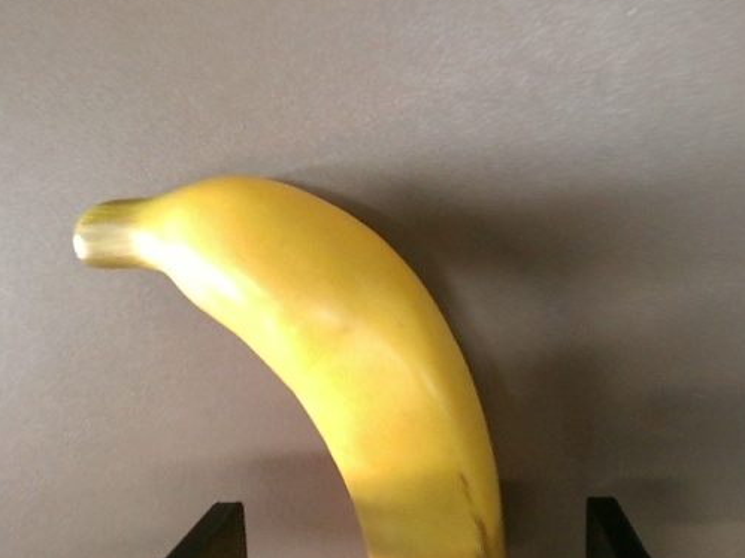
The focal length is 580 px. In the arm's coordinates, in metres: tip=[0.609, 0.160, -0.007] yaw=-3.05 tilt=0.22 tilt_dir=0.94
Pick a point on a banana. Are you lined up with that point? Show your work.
Banana: at (376, 378)
Where the gripper would land: (419, 513)
Gap right in the picture ≈ -0.001 m
Gap up in the picture ≈ 0.053 m
Picture right, in the arm's axes = (cos(yaw), sin(yaw)) = (cos(-3.05), sin(-3.05)) = (-0.996, -0.091)
Picture up, in the arm's axes = (-sin(yaw), cos(yaw)) = (0.091, -0.996)
Move = gap right · picture right + gap up · picture up = -0.001 · (-0.996, -0.091) + 0.053 · (0.091, -0.996) = (0.006, -0.053) m
Goal = tip + move = (0.609, 0.160) + (0.006, -0.053) = (0.615, 0.107) m
Distance to move = √(0.006² + (-0.053)²) = 0.053 m
Lined up (within 0.02 m)? 0.053 ≥ 0.02, so no
